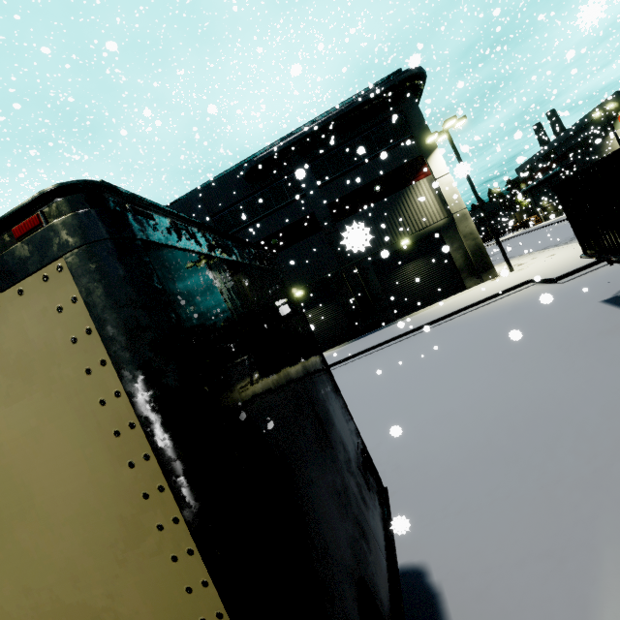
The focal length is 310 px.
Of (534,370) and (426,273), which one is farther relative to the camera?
(426,273)

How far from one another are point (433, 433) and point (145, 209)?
21.5ft

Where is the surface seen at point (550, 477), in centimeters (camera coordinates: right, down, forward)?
(314, 218, 404)

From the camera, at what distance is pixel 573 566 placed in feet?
9.77

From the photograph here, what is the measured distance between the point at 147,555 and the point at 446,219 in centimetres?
2275

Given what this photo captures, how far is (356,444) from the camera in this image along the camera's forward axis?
3119mm

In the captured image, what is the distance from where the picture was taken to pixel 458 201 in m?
20.2

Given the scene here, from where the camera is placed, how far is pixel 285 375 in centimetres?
208

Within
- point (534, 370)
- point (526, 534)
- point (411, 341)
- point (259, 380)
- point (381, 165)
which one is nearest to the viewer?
point (259, 380)

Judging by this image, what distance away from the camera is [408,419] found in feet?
24.0

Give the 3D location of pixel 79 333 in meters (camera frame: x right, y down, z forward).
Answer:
(-0.80, 0.08, 1.08)

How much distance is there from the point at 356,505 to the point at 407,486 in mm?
3401

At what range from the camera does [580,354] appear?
6.69 metres

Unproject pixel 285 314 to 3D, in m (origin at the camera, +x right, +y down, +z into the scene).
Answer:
(-0.22, 0.04, 2.76)

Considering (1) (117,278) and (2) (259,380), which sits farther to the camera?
(2) (259,380)

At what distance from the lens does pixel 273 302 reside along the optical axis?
2.58m

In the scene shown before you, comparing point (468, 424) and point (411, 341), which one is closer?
point (468, 424)

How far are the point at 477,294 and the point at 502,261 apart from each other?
1264cm

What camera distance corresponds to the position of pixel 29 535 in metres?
1.18

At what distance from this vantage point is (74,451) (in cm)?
112

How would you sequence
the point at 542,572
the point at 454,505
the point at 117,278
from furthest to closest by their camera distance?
the point at 454,505 > the point at 542,572 > the point at 117,278

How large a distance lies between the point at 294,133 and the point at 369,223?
826 cm

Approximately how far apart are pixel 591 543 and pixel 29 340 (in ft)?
15.8
